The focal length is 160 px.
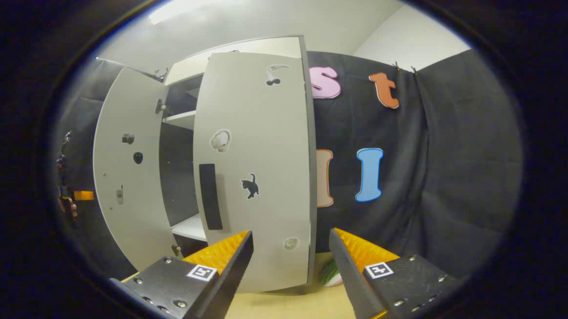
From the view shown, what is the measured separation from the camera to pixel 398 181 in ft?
2.297

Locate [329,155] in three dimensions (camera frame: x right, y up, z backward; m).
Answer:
(0.215, 0.025, -0.728)

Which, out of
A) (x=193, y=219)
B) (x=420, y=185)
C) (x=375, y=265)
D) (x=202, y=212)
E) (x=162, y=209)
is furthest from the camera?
(x=420, y=185)

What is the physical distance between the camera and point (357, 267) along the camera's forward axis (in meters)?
0.070

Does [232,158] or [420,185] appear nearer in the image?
[232,158]

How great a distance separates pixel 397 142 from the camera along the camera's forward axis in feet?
2.321

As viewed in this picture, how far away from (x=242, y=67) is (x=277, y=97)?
5.69 inches

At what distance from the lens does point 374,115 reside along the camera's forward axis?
71.4 cm

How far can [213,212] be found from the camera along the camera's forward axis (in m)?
0.311

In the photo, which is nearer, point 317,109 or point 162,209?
point 162,209

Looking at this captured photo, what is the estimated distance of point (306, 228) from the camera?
34.3 cm

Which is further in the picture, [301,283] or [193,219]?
[193,219]

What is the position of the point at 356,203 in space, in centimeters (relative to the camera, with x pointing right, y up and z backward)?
(38.3, -26.1, -73.7)

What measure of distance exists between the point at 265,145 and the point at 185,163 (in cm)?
47.2

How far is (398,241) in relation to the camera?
698 millimetres

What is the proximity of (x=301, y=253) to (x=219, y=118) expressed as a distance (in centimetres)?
43.2

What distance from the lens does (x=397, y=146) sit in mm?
707

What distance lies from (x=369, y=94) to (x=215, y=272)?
3.177ft

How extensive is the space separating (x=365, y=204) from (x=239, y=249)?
0.817 m

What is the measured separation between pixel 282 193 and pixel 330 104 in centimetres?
59.9

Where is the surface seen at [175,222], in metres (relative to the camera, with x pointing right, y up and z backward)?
(-0.434, -0.271, -0.464)

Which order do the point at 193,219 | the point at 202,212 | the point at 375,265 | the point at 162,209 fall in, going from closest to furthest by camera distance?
the point at 375,265 < the point at 202,212 < the point at 162,209 < the point at 193,219

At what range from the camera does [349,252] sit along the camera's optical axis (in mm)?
92
